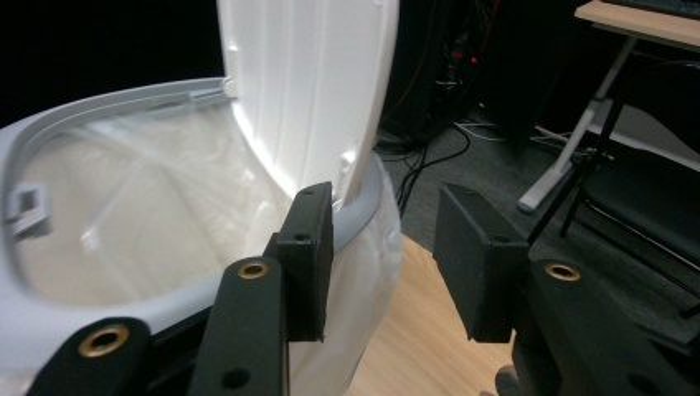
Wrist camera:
Which one is farther, camera-wise: pixel [85, 205] or the lid at pixel [309, 81]?
pixel [85, 205]
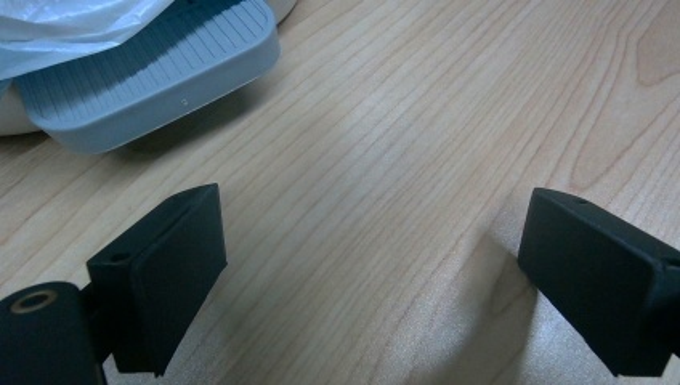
Which one is farther, camera-wise: pixel [403, 28] or pixel [462, 294]?
pixel [403, 28]
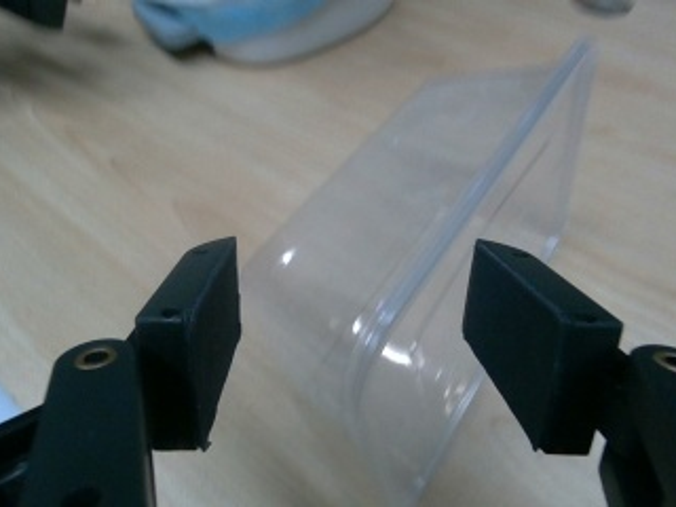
Which one is farther, camera-wise: pixel [241, 465] or pixel [227, 26]?
pixel [227, 26]
